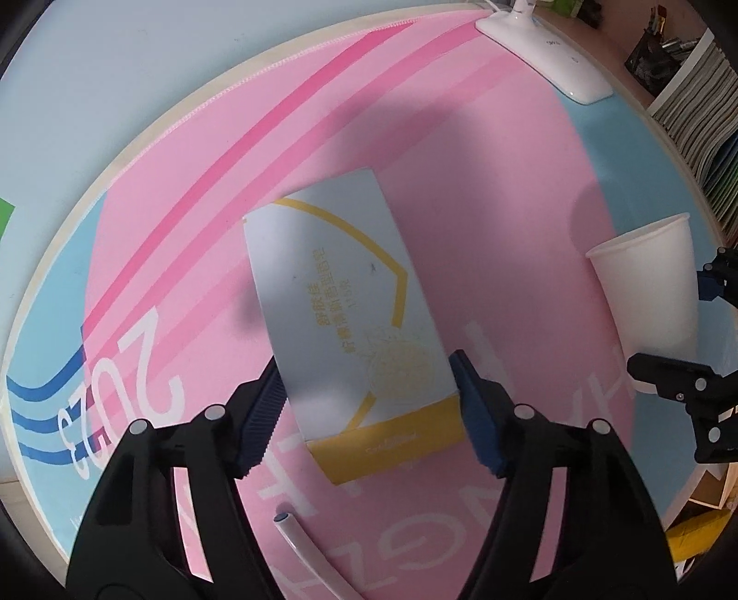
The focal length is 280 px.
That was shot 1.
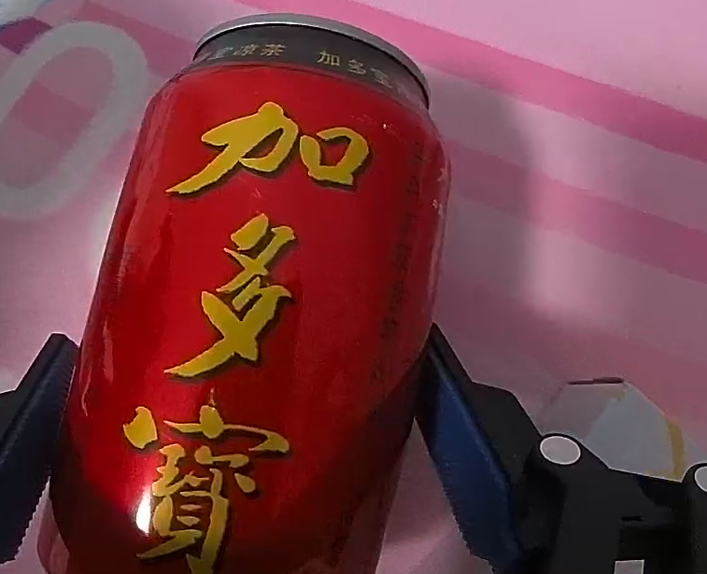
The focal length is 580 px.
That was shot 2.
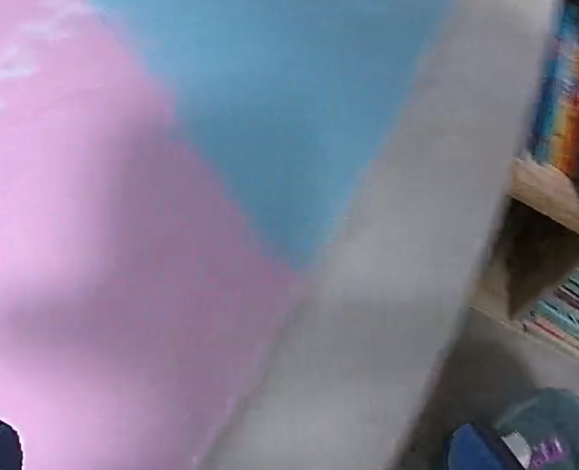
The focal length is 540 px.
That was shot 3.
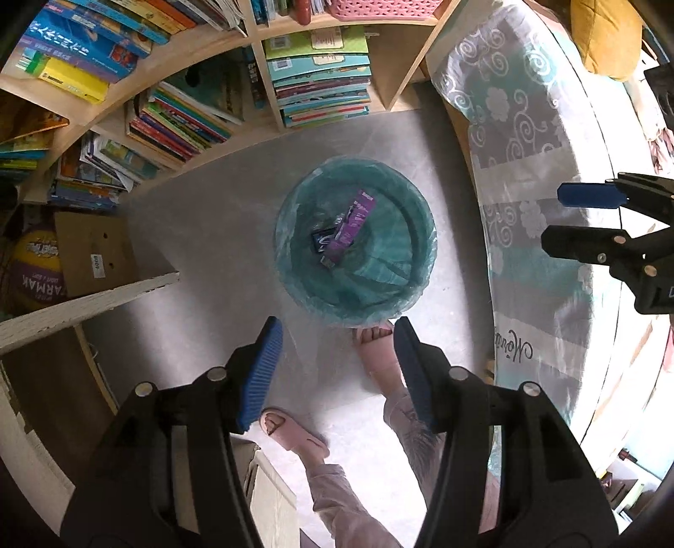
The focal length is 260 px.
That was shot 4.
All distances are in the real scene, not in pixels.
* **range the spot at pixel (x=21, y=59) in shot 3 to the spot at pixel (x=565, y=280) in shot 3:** 839 mm
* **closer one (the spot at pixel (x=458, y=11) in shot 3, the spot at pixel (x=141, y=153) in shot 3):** the spot at pixel (x=141, y=153) in shot 3
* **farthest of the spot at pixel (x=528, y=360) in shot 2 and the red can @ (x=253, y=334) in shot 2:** the spot at pixel (x=528, y=360) in shot 2
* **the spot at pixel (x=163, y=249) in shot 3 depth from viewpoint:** 238 mm
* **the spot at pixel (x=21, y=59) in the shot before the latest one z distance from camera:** 294 mm
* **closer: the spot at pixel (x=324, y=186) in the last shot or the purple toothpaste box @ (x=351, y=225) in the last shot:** the spot at pixel (x=324, y=186) in the last shot
